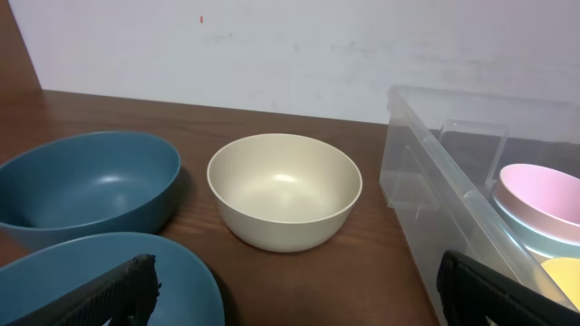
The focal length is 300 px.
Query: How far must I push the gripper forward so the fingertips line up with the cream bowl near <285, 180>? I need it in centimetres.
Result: 27.8 cm
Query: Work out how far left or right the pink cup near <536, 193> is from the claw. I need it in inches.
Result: 8.1 in right
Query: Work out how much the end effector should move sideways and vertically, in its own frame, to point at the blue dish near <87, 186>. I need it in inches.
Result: 9.9 in left; 4.3 in down
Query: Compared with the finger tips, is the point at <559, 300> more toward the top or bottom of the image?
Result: bottom
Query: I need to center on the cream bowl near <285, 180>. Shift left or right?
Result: left
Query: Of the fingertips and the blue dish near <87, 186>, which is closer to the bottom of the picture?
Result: the fingertips
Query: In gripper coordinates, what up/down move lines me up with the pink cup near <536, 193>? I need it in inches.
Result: 2.3 in down
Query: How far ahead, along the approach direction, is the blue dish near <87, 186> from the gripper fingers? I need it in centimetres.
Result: 23.7 cm
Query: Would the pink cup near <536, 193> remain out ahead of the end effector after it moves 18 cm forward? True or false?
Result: false
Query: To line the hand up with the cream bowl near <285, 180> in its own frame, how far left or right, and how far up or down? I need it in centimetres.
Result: 1.0 cm left; 12.5 cm down
